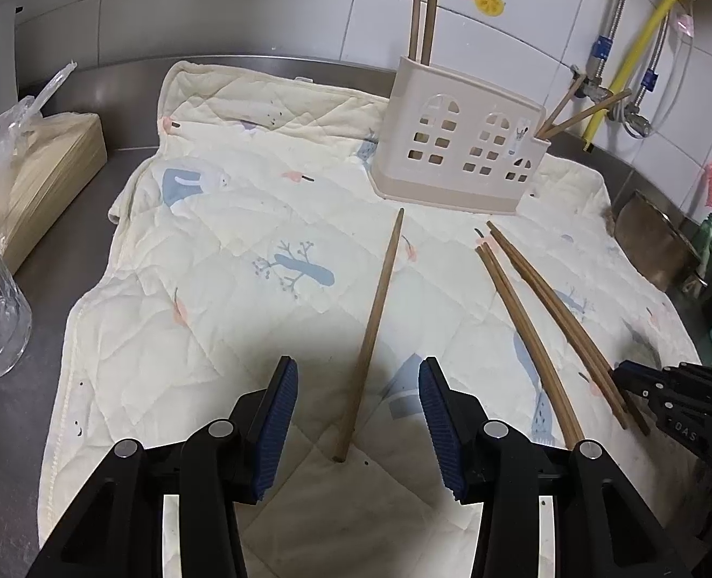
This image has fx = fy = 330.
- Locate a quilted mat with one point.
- (226, 268)
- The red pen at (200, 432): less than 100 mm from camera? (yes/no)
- I don't see any red pen in this image.
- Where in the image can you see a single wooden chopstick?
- (374, 332)
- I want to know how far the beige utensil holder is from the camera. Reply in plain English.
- 298 mm or so.
